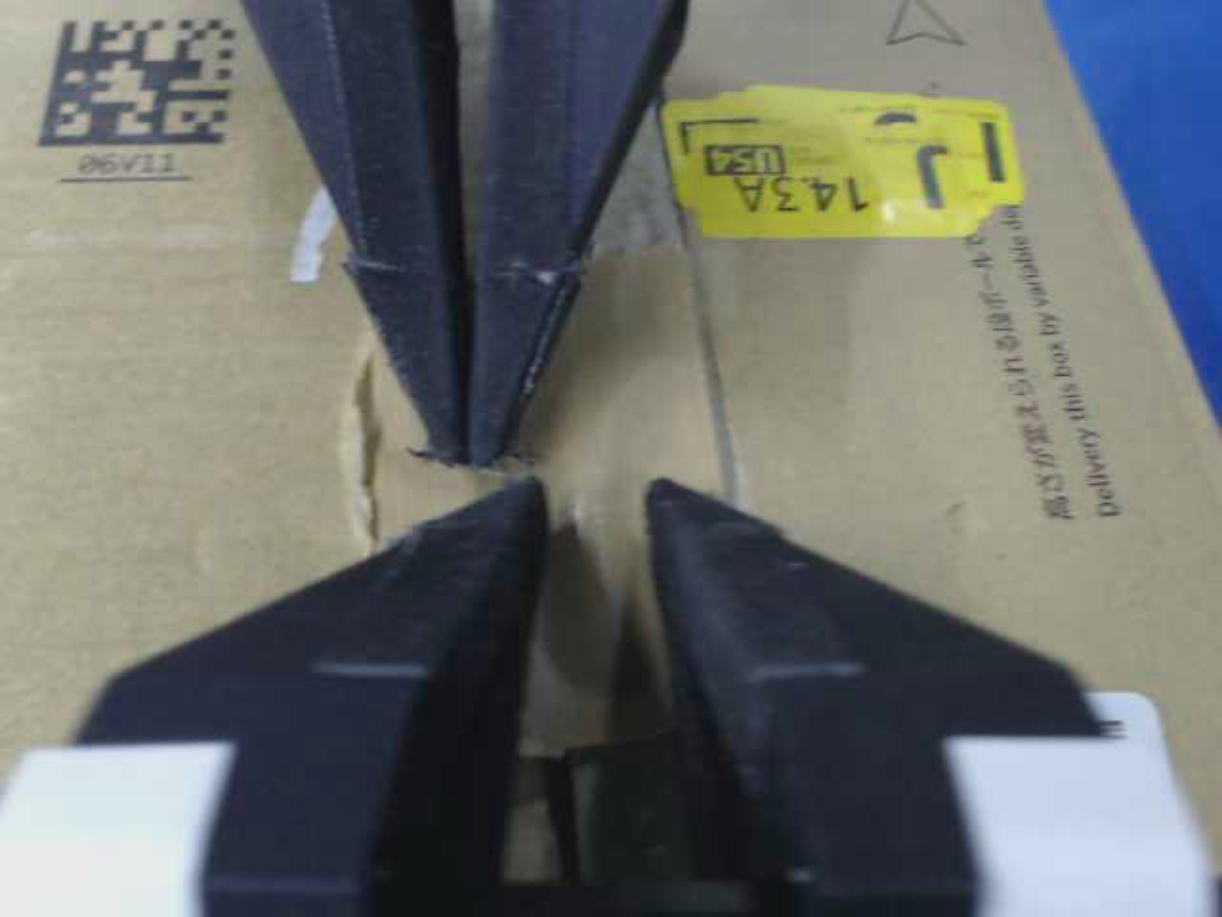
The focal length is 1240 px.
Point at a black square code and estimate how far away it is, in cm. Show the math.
Position in the image: (140, 81)
Endpoints: (50, 81), (233, 81)
Span in pixels = 233 - 50 = 183 px
Physical span ≈ 3.1 cm
Distance from the camera = focal length * physical span / span in pixels = 1240 * 3.1 / 183 = 21.0 cm
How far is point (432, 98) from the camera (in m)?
0.139
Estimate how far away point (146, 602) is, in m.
0.166
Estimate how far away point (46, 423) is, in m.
0.179
